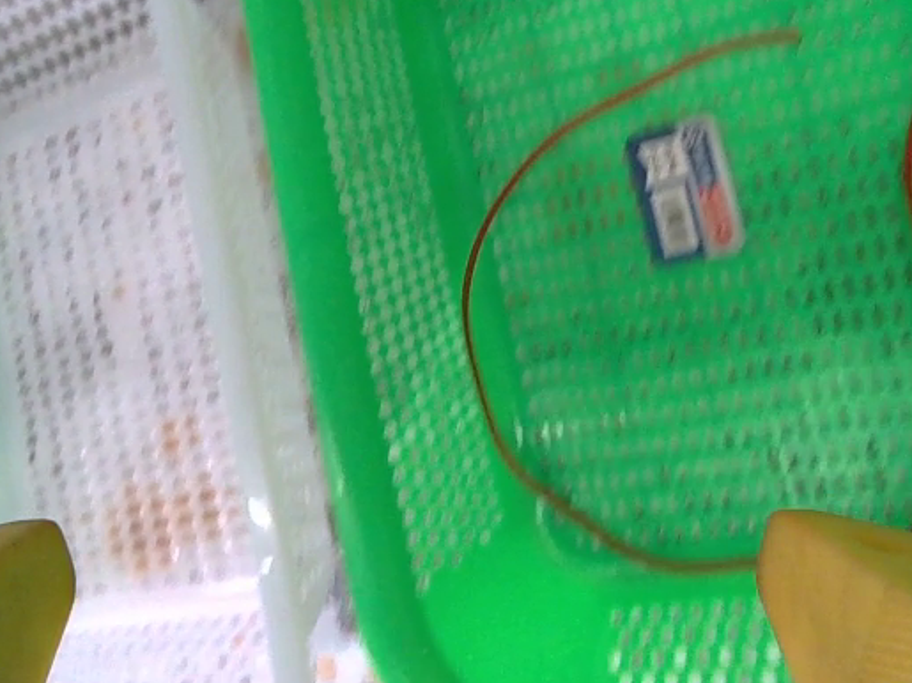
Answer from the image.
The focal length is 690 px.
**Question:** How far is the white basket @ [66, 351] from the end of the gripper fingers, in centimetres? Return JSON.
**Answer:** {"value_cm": 34.5}

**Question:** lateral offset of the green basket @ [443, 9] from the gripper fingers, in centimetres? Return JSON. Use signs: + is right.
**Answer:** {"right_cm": 1.7}

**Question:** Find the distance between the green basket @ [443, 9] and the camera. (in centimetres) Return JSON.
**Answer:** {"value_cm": 31.3}

